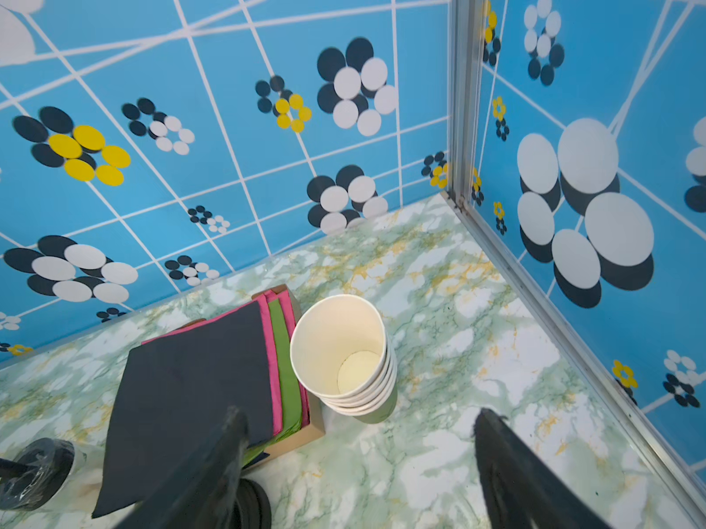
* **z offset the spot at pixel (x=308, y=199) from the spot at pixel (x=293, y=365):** 29.9 cm
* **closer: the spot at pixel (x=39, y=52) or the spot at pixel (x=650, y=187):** the spot at pixel (x=650, y=187)
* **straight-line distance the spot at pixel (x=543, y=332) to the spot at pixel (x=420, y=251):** 21.3 cm
